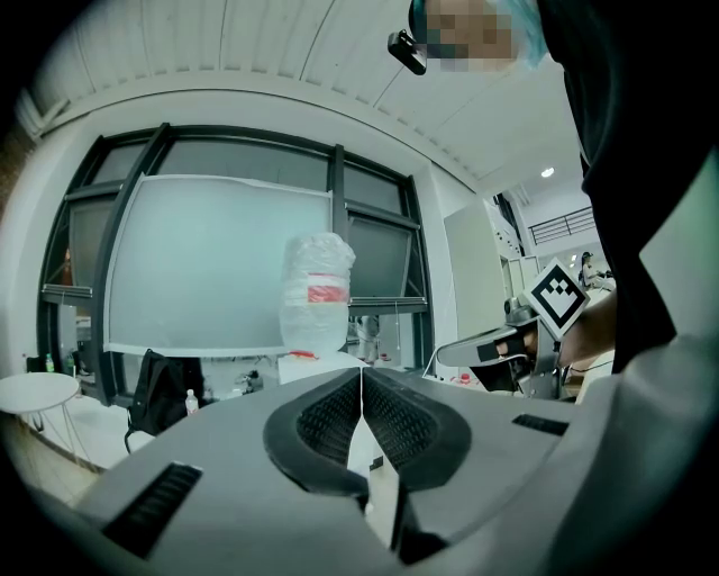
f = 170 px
pixel of the bottle: column 317, row 298
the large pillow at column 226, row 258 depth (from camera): can't see any large pillow
